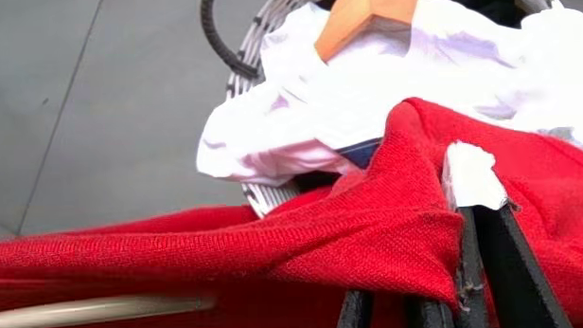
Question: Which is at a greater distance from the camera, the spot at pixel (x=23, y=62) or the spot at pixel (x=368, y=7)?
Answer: the spot at pixel (x=23, y=62)

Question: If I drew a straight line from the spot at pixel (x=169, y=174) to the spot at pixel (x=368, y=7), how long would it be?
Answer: 615mm

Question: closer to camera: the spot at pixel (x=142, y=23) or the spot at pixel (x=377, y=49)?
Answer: the spot at pixel (x=377, y=49)

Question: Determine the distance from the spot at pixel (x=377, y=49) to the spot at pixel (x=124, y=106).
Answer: 676mm

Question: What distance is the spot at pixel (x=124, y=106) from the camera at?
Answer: 1188mm

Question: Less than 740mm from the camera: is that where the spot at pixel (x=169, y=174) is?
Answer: nope

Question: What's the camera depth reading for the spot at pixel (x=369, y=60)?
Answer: 636mm

